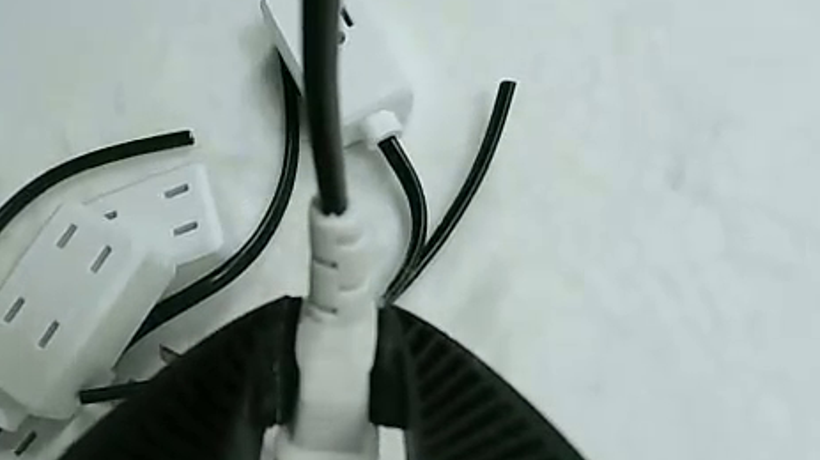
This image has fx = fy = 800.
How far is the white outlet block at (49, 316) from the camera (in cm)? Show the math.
Actual size ≈ 3.6 cm
Opposite edges: (4, 286), (115, 360)
Size in pixels = √((115 − 4)² + (360 − 286)²) = 133 px
Depth = focal length × actual size / size in pixels = 800 × 3.6 / 133 = 21.7 cm
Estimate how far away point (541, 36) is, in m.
0.237
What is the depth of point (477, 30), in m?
0.242
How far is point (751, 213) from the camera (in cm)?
20.5
